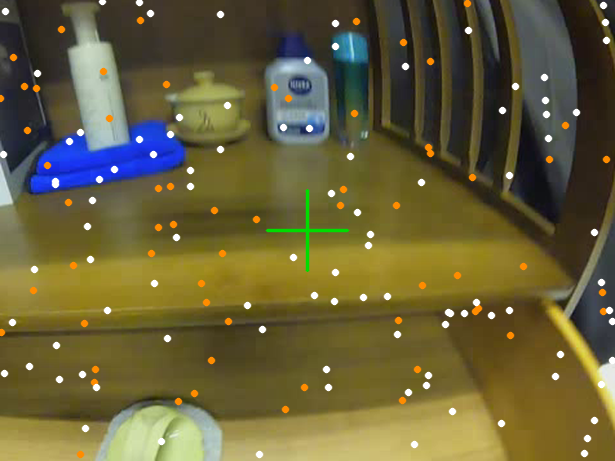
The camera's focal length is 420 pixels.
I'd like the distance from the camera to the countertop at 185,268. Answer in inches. About 8 in.
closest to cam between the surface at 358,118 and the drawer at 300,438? The drawer at 300,438.
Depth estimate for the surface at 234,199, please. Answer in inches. About 12 in.
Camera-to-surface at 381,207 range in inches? About 12 in.
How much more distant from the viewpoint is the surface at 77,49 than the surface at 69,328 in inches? About 6 in.
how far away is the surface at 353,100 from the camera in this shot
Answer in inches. About 17 in.
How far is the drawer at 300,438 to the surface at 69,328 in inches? About 7 in.
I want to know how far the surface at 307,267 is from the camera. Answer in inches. About 9 in.
